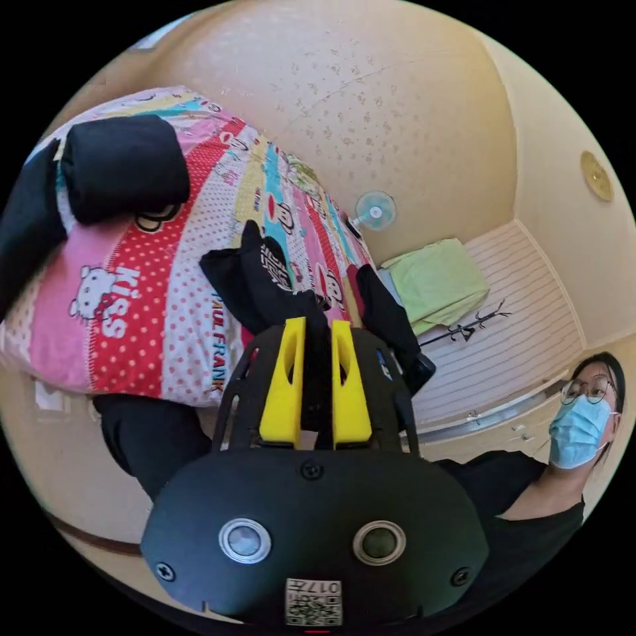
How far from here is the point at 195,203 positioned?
0.377m

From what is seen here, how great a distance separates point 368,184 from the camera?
167.1cm

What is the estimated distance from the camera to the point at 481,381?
2.156m

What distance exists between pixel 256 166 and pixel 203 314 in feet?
3.122

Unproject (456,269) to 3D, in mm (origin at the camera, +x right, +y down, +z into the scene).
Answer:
(2024, -831, 2274)

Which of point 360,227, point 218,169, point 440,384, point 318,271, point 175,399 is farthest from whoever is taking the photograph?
point 440,384

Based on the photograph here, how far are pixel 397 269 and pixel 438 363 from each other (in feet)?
5.325

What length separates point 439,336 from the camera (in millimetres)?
2554

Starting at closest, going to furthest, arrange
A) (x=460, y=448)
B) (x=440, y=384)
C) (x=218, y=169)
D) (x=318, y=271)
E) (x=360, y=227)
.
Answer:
(x=218, y=169) → (x=318, y=271) → (x=460, y=448) → (x=360, y=227) → (x=440, y=384)

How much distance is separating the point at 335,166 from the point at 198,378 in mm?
2064

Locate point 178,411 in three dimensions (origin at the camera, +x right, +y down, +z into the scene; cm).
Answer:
(-25.1, 15.3, 25.4)

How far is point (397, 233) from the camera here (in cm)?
237.2

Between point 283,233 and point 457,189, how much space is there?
2.553 metres

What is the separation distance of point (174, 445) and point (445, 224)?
3.377 meters

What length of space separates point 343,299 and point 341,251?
0.486 metres

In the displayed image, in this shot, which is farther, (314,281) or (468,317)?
(468,317)

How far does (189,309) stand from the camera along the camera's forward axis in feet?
0.954

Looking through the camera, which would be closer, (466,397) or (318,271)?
(318,271)

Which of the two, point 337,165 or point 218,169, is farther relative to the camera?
point 337,165

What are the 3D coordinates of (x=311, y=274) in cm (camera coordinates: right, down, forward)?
(-3.9, -21.1, 76.4)

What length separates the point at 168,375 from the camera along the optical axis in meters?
0.234

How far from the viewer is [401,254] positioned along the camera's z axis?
2776mm

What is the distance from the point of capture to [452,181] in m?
1.551
